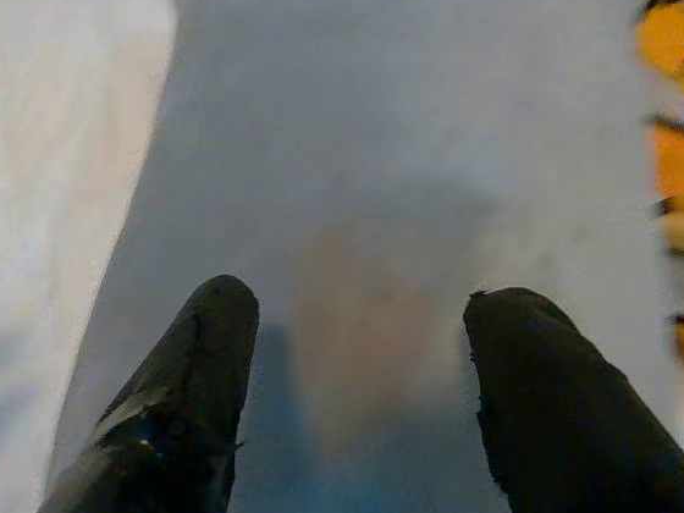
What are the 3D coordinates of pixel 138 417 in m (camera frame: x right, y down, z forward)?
(-0.025, 0.020, 0.060)

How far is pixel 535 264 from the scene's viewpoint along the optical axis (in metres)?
0.139

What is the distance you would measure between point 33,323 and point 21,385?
0.036 meters

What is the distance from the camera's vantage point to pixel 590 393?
6.7 cm

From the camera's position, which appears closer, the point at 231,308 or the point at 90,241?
the point at 231,308

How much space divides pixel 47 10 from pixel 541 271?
1.394 feet

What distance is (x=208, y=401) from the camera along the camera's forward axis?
66 millimetres

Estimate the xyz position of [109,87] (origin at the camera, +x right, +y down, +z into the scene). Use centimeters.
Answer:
(-17.0, -12.4, 35.3)

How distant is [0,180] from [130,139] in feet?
0.289

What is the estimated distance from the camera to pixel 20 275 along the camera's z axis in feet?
0.966

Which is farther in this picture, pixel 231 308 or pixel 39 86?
pixel 39 86

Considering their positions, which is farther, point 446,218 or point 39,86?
point 39,86

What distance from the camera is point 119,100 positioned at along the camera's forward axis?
13.74 inches

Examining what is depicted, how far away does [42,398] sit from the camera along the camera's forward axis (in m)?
0.267

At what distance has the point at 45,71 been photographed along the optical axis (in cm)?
35.6

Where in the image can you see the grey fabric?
[396, 148]

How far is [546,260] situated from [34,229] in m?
0.304

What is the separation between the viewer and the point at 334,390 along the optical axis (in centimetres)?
11.6
